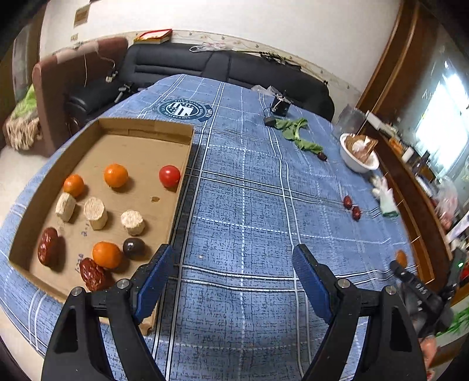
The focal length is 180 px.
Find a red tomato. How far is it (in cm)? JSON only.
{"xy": [170, 175], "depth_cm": 22.7}
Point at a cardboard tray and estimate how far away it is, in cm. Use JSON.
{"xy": [144, 146], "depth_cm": 28.2}
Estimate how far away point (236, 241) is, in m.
0.220
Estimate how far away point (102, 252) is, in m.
0.132
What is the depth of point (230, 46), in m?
1.086
